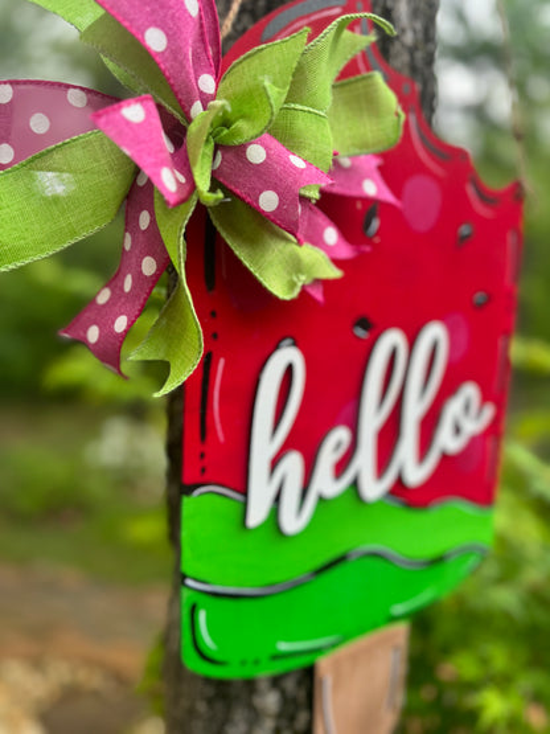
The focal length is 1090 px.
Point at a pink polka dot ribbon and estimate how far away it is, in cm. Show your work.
Pixel: (124, 282)
Edge pixels: (98, 359), (154, 189)
Size in pixels = √((154 - 98)² + (359 - 189)²) = 179 px
Actual size ≈ 14.0 cm
Distance = focal length × actual size / size in pixels = 1090 × 14.0 / 179 = 85.3 cm
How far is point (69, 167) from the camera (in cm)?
82.3
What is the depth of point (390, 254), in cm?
104.1
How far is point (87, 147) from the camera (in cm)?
82.3
